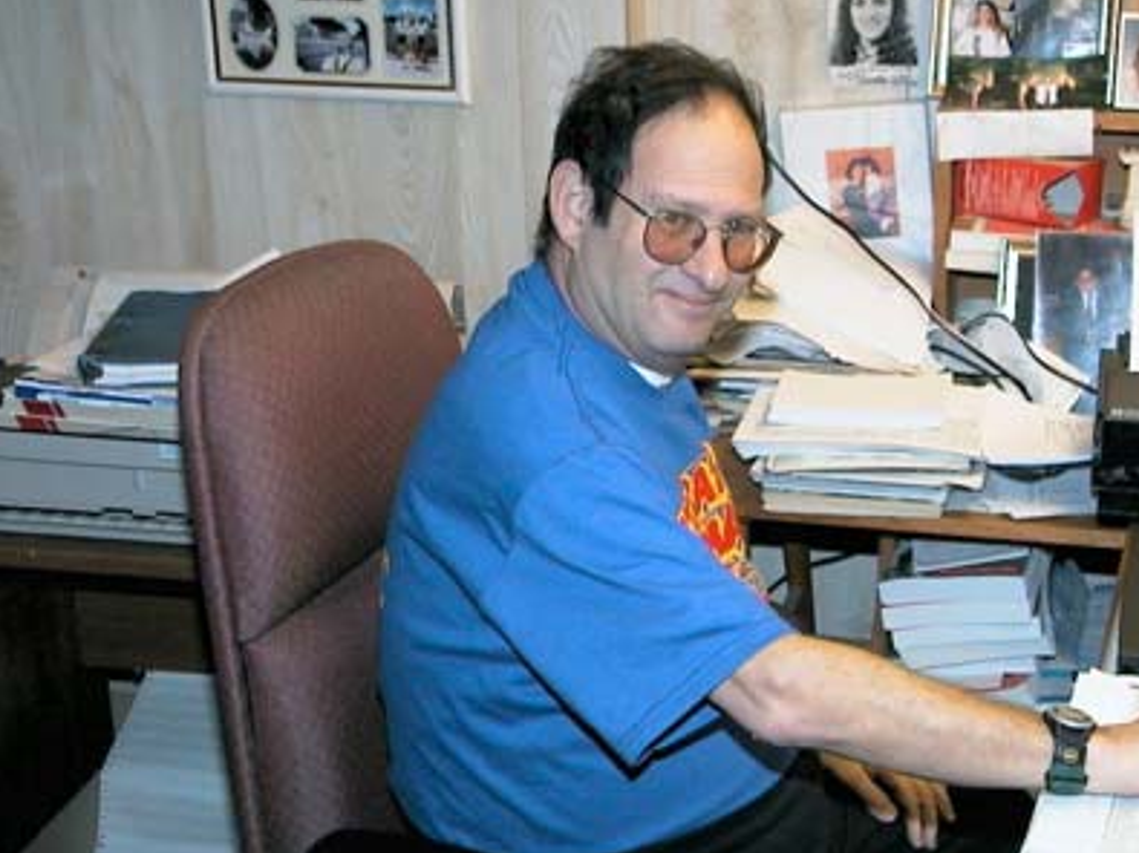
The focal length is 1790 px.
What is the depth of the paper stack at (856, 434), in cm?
199.7
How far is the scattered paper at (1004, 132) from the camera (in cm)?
236.7
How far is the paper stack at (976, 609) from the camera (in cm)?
212.1
